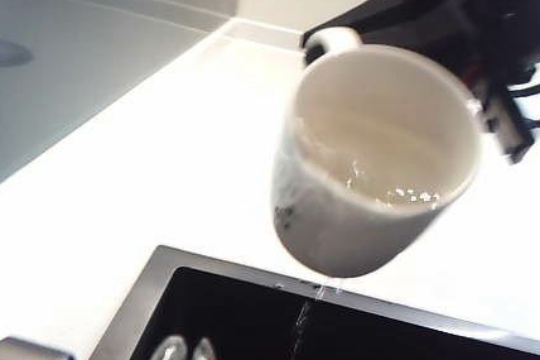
For the mug at x=374, y=162, the width is 8.3 centimeters.
The overall length of the mug at x=374, y=162 works out to 11.7 centimeters.
